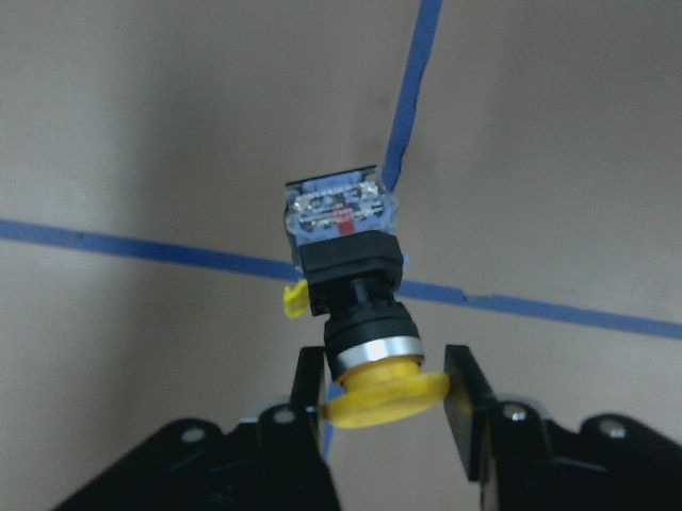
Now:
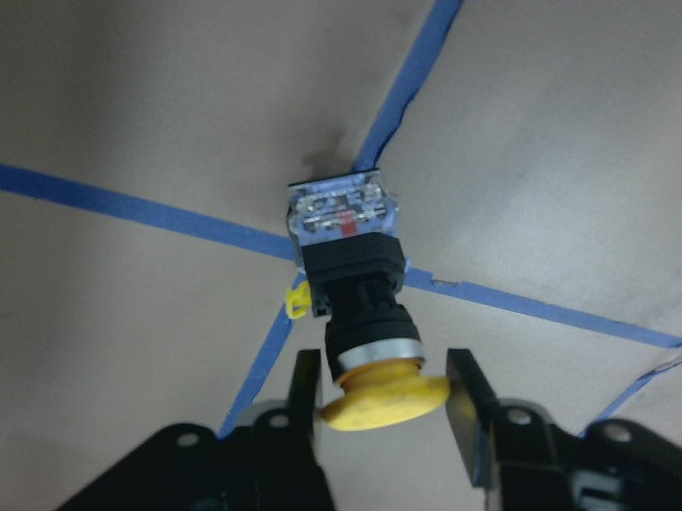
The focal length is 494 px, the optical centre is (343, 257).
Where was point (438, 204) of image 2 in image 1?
[451, 228]
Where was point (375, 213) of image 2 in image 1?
moved
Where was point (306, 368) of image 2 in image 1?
on the gripper
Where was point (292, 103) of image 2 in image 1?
hidden
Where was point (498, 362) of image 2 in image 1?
[555, 376]
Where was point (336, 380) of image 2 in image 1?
on the gripper
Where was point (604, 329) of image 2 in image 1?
[653, 331]
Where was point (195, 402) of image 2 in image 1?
hidden
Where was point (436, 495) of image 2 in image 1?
out of view
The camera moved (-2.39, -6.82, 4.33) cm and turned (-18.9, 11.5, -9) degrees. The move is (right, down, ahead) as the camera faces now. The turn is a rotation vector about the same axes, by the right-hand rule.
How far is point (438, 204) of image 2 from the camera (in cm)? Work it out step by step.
Match in image 1: (451, 228)
Lens distortion: small
Corrected for the turn = (451, 228) rotated by (18.9, -11.5, 9) degrees = (370, 69)
Parallax in y = 69 - 204 = -135 px
Pixels from centre = 69 - 257 = -188 px
Depth = (focal length × move down - pixels from centre × move ahead) / parallax = (494 × (-6.82) - (-188) × 4.33) / (-135) = (-3369.08 - (-814.04)) / (-135) = -2555.04 / (-135) = 18.9 cm
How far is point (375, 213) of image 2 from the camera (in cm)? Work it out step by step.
Match in image 1: it moved, so can't triangulate
Estimated depth ≈ 16.8 cm
